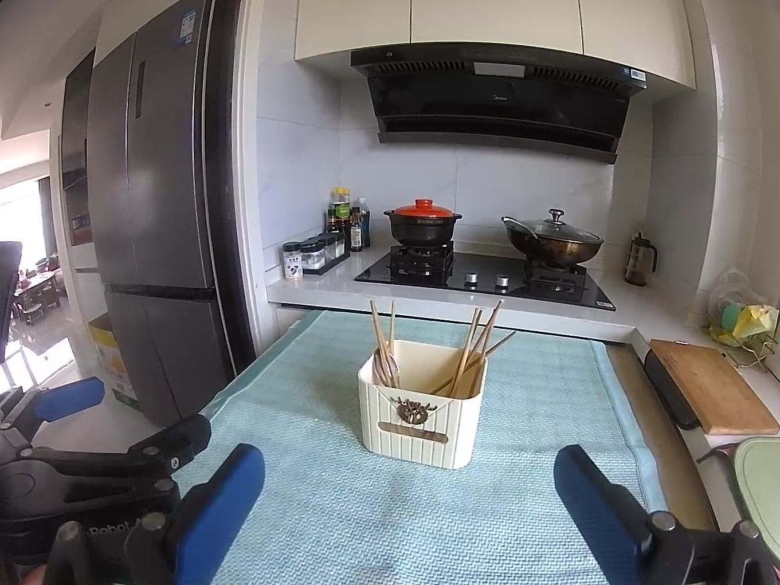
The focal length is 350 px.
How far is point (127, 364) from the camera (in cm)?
135.6
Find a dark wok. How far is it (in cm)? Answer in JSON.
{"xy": [551, 240], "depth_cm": 90.8}
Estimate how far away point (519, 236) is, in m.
0.982
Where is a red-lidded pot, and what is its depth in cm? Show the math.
Location: (420, 225)
Opposite edges: (390, 223), (454, 223)
Size in pixels = 454 - 390 = 64 px
Real size ≈ 20.5 cm
Depth = focal length × real size / size in pixels = 350 × 20.5 / 64 = 112.1 cm
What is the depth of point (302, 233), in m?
1.151
